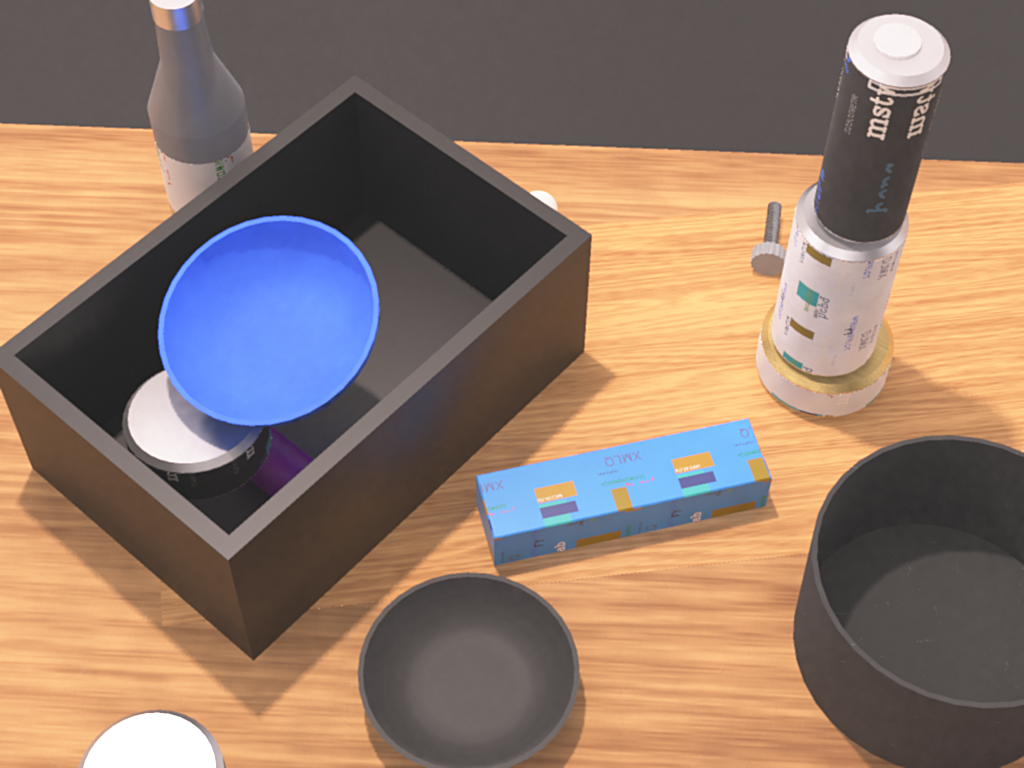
Operator: From where this photo was taken, how far away is the box?
[A] 107.6 cm
[B] 210.2 cm
Robot: A
Operator: How much distance lies between the can at (879, 132) and the coin at (897, 41), point to point?
[A] 10.1 cm
[B] 4.9 cm
Robot: B
Operator: Please, the length of the box?
[A] 17.7 cm
[B] 33.5 cm
Robot: A
